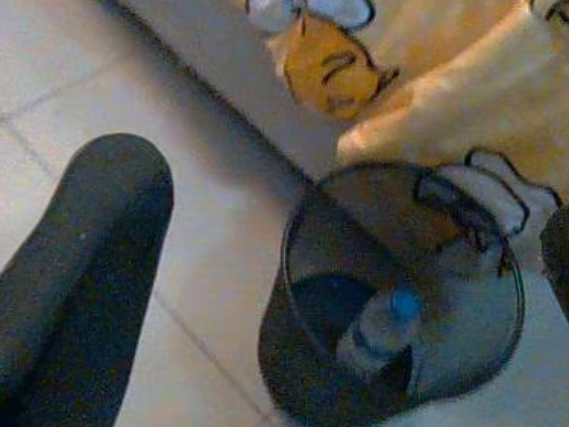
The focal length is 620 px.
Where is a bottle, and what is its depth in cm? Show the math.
Location: (384, 328)
Opposite edges: (360, 315), (403, 348)
Span in pixels = √((403 - 360)² + (348 - 315)²) = 54 px
Actual span ≈ 5.7 cm
Depth = focal length × actual span / span in pixels = 620 × 5.7 / 54 = 65.4 cm
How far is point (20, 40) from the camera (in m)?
0.972
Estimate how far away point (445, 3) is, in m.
0.534
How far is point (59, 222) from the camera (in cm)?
7.6
